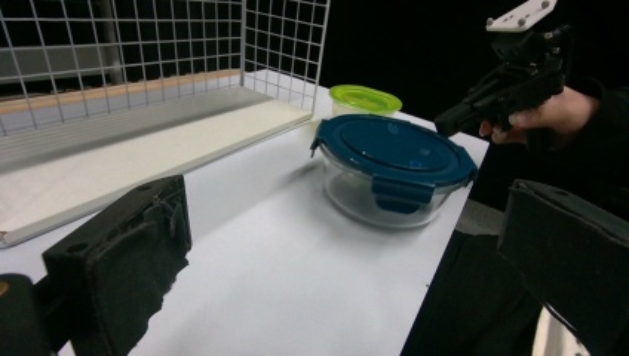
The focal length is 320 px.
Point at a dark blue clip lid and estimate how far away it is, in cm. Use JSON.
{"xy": [393, 168], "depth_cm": 28.8}
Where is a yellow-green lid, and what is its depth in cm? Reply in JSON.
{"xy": [364, 98], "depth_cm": 47.2}
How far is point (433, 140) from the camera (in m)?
0.350
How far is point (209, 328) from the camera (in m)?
0.197
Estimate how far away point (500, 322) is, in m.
0.299
